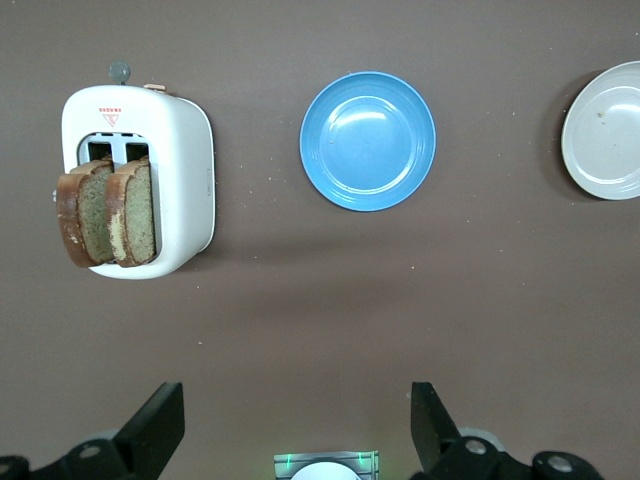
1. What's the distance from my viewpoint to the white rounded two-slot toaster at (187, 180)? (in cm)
46.6 cm
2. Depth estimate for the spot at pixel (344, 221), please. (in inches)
24.2 in
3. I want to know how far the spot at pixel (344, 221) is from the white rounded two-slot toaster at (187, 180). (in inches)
9.9 in
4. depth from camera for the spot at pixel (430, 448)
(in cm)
12.2 cm
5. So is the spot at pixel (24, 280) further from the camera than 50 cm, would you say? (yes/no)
yes
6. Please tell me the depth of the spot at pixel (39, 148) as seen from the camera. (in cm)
57.8 cm
